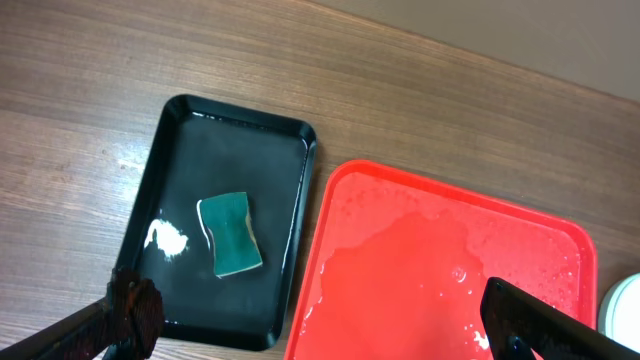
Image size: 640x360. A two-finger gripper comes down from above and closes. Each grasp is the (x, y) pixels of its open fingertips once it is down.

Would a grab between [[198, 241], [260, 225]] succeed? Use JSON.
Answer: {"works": true}

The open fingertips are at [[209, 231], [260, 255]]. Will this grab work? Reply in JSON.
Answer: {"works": false, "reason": "too_narrow"}

